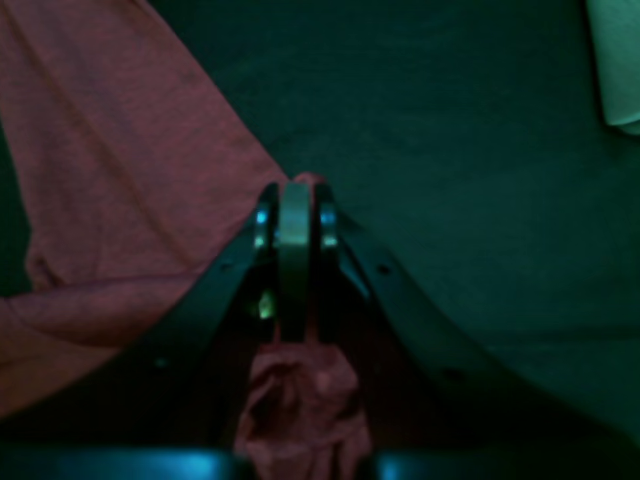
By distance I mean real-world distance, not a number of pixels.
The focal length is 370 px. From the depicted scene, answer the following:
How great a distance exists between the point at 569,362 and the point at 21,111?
0.34 metres

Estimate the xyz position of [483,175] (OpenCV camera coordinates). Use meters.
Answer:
(0.093, -0.037, 0.212)

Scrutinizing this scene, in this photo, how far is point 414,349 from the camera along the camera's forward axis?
0.06 metres

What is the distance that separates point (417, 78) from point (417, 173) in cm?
5.4

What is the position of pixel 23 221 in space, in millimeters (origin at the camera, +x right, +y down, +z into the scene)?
(-162, -10, 191)

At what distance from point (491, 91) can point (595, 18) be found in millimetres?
66

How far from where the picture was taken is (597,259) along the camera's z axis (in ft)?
0.71

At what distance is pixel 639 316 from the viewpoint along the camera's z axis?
8.60 inches

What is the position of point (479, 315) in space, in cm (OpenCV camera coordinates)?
(9.0, 4.2, 21.1)

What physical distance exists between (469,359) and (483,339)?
16.9 cm

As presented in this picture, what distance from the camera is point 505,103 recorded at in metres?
0.21

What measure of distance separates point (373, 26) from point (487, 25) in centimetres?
6.6

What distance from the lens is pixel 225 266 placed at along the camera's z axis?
0.08 metres

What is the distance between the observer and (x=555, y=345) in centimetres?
21.4

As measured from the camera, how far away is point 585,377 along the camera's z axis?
0.21 m

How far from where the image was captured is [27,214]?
0.19 m

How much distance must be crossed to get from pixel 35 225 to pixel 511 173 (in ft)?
0.87

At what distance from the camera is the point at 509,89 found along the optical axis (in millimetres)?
214
